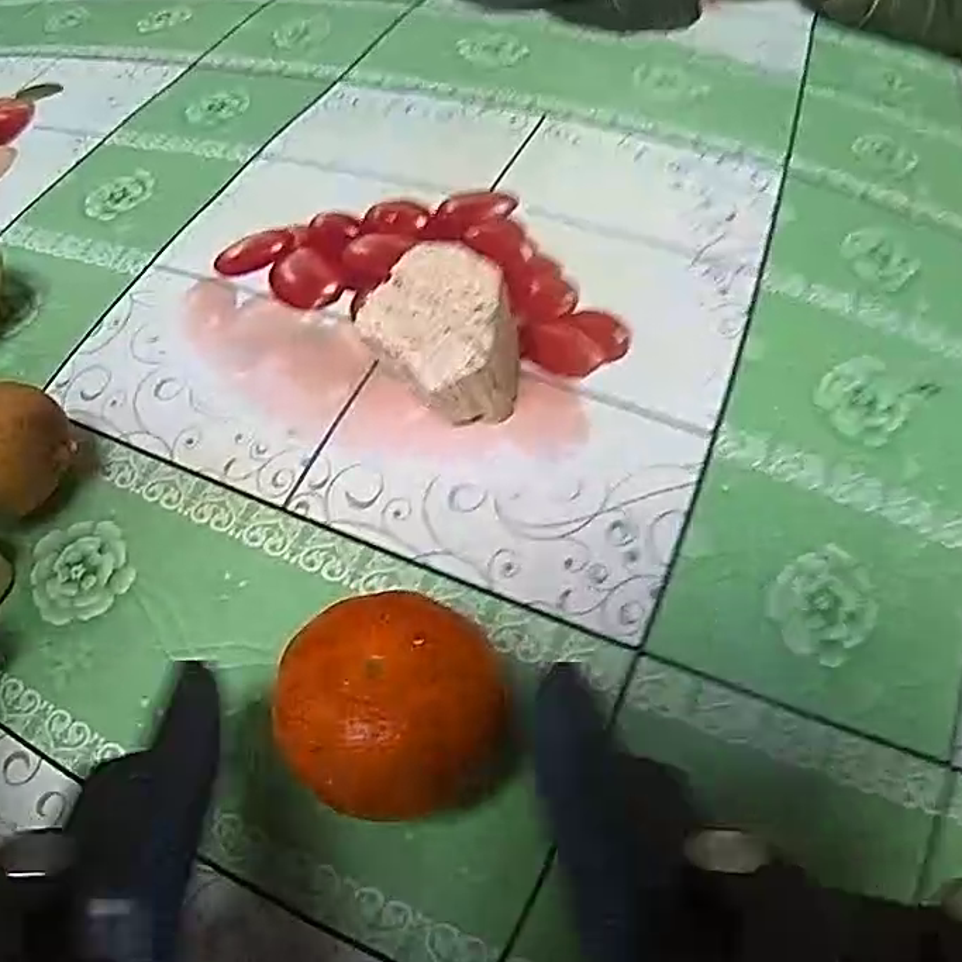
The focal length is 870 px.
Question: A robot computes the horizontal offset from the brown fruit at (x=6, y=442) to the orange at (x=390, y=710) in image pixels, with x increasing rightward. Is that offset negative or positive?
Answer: positive

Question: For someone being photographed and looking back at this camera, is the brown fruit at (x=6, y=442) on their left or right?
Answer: right

